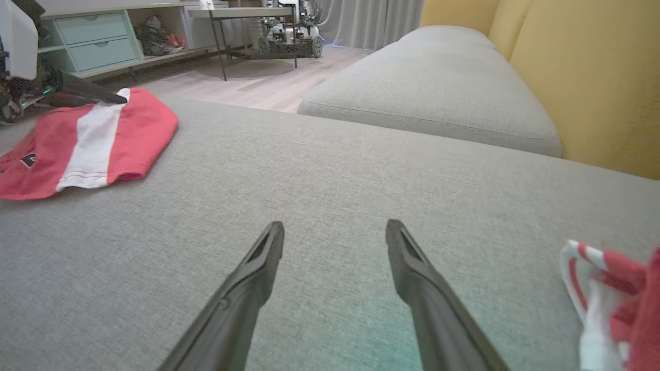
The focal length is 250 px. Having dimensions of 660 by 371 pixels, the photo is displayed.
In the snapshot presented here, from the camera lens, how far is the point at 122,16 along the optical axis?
5.461ft

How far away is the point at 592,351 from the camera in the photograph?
0.371 ft

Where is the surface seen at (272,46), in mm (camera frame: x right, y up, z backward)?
(-564, 1389, -2530)

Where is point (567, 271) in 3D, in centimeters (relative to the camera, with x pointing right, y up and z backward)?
(13.6, -4.9, -14.2)

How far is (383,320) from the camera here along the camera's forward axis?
0.418 ft

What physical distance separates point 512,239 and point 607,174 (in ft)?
0.586

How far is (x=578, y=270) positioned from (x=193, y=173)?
0.935ft

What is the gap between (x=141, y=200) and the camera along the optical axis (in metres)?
0.204

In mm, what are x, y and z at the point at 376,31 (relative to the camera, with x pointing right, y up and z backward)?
(558, 1835, -3012)

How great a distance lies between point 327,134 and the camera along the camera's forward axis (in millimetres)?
297

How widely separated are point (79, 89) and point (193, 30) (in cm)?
235.5

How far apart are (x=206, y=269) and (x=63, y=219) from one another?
5.50 inches

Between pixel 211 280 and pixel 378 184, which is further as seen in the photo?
pixel 378 184

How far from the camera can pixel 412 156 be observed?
25.6 cm

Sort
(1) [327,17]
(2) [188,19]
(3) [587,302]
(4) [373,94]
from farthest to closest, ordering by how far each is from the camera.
(1) [327,17], (2) [188,19], (4) [373,94], (3) [587,302]

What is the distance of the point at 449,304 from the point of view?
0.215ft

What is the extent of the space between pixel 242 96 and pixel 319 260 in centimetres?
172.5

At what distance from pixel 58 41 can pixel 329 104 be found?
1997mm

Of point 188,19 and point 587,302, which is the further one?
point 188,19

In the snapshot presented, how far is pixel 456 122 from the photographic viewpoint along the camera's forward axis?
1.488 feet

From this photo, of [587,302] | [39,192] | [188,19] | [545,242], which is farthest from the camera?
[188,19]

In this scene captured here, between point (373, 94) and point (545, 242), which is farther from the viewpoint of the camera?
point (373, 94)

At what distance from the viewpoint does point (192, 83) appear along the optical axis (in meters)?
1.951
